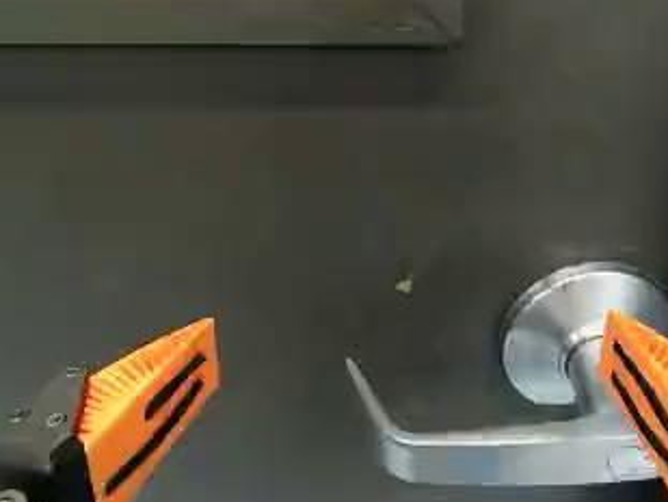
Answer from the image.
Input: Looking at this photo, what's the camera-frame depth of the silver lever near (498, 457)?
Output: ~20.1 centimetres
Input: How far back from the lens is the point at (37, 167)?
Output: ~22.4 centimetres
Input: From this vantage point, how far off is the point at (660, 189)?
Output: ~21.1 centimetres
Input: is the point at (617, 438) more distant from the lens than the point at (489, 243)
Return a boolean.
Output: false
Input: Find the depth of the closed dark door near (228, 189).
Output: ~22.4 centimetres
